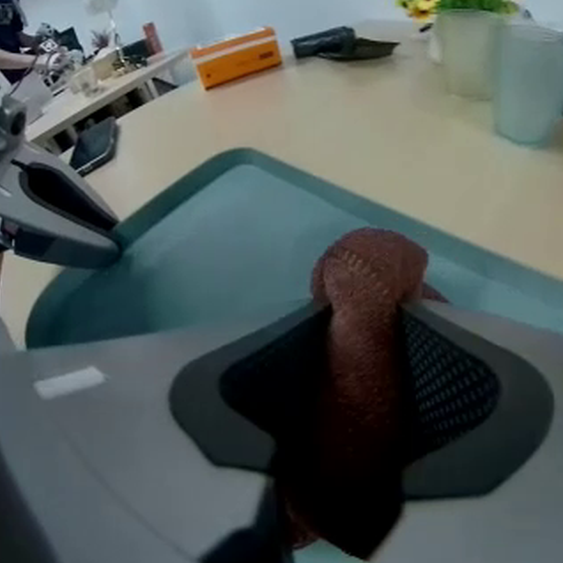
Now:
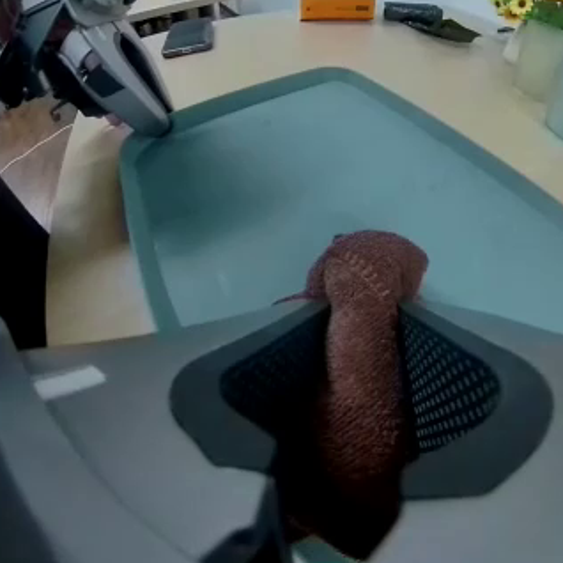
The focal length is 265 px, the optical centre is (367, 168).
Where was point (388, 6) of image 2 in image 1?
[295, 43]
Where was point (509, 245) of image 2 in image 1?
hidden
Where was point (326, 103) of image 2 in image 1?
[225, 200]
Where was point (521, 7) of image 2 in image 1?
[428, 1]
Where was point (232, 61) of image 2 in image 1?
[132, 168]
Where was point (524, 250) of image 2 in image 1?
hidden
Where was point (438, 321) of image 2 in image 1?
on the gripper
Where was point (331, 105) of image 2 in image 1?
[231, 200]
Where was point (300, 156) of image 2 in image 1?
[197, 293]
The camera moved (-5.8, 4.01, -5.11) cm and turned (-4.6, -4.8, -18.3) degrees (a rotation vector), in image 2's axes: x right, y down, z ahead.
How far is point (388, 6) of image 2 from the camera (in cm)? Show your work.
Match in image 1: (295, 43)
Lens distortion: too large to triangulate
Estimated depth ≈ 52.7 cm
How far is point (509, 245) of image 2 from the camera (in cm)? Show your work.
Match in image 1: hidden, so can't triangulate
Estimated depth ≈ 16.4 cm
